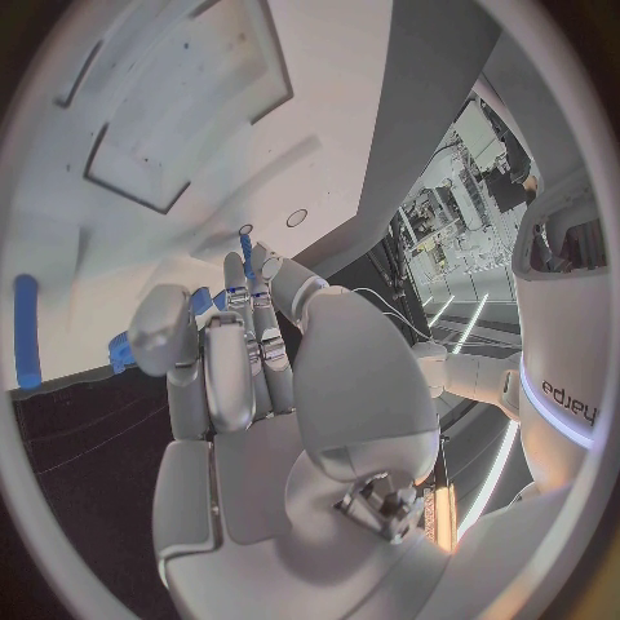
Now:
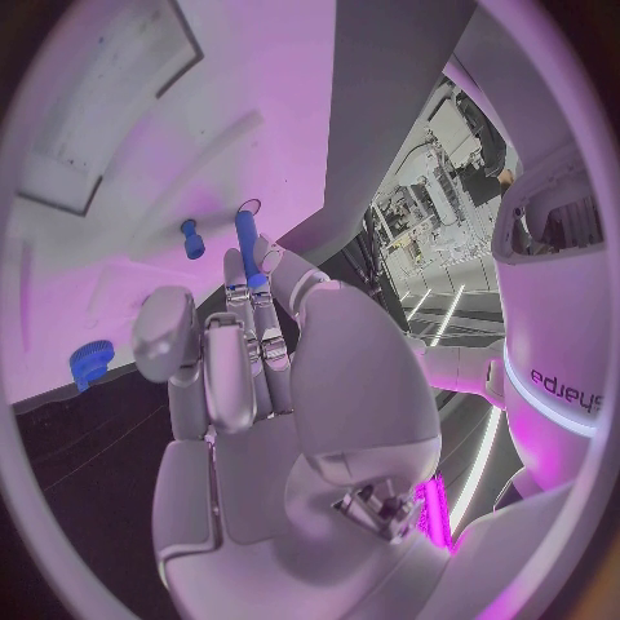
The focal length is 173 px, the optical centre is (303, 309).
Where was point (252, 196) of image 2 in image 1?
[301, 207]
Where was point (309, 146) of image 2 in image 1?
[352, 165]
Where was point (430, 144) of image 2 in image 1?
[456, 145]
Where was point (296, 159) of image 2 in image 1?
[340, 175]
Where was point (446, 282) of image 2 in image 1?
[470, 289]
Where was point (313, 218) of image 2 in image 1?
[346, 225]
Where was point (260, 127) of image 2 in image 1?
[315, 150]
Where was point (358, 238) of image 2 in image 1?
[383, 242]
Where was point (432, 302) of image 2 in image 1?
[454, 310]
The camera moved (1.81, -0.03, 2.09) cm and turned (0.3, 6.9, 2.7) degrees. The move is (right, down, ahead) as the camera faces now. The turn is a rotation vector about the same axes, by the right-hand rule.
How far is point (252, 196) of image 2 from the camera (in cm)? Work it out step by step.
Same point in image 1: (301, 207)
Lens distortion: too large to triangulate
Depth ≈ 12.7 cm
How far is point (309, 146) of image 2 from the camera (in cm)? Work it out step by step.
Same point in image 1: (352, 165)
Lens distortion: too large to triangulate
Depth ≈ 11.6 cm
